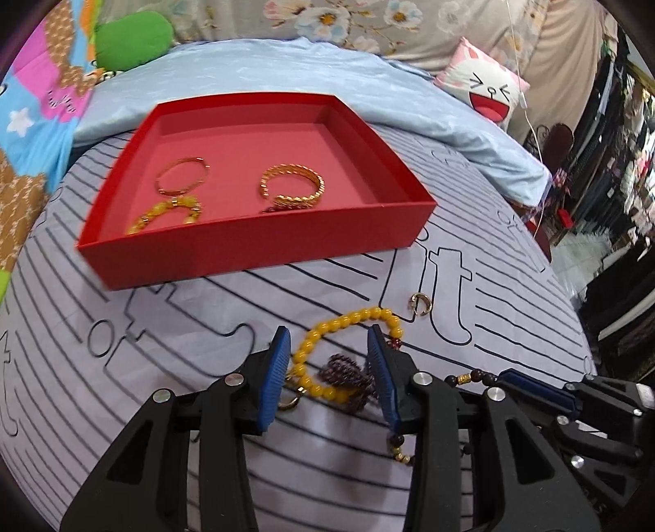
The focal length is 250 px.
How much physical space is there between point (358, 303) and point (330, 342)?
0.034 meters

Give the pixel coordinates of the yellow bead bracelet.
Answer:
(348, 352)

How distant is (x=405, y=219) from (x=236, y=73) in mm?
456

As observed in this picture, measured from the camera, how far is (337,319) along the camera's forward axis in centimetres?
15.3

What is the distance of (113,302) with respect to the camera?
125 mm

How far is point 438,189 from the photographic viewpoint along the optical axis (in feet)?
0.902

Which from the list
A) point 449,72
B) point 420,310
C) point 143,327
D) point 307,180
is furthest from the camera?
point 449,72

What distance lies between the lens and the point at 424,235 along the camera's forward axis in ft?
0.716

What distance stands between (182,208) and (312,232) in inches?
4.71

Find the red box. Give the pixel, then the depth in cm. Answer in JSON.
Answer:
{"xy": [254, 246], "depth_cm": 14.3}

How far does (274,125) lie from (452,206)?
24.8cm

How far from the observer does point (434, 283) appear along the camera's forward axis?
187mm

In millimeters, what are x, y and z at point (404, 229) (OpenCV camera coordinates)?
(56, -26, 177)

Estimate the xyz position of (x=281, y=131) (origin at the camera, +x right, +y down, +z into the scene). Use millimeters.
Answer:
(-58, -170, 283)

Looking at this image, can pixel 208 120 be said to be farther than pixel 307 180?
Yes

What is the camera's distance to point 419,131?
1.233 ft

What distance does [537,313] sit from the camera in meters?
0.191

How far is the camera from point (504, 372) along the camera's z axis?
0.108m

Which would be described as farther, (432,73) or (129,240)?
(432,73)
